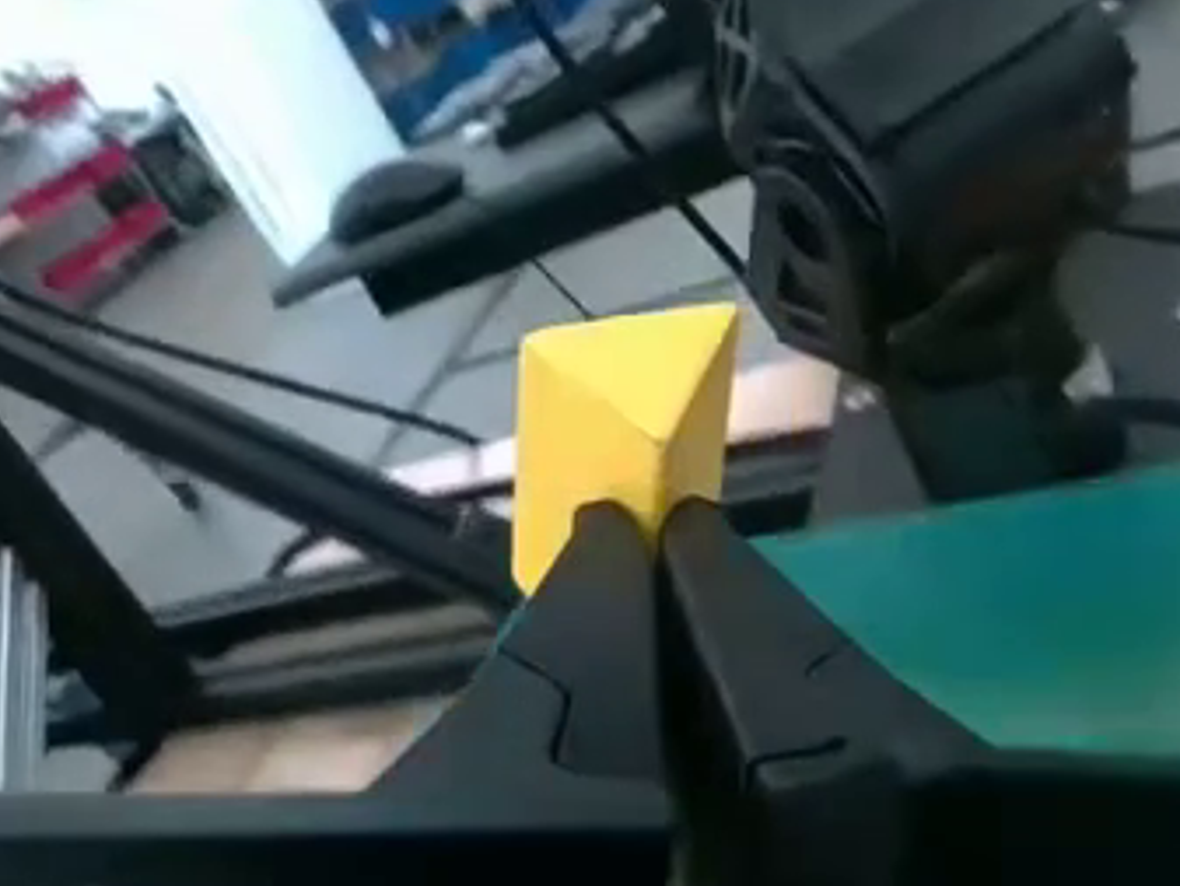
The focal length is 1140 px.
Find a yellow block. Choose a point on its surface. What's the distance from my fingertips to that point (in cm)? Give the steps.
Where the fingertips would meet: at (621, 559), depth ≈ 10.9 cm
Yellow block: at (621, 414), depth ≈ 10.8 cm
Forward = object depth - fingertip depth = 10.8 - 10.9 = -0.1 cm
Right of the fingertips ≈ 0.0 cm
Down from the fingertips ≈ -1.4 cm
Distance = sqrt(forward^2 + right^2 + down^2) = sqrt((-0.1)^2 + 0.0^2 + (-1.4)^2) = 1.4 cm
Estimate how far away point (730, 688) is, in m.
0.070
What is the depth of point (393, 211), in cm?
80.1
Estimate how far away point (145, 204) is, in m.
5.187
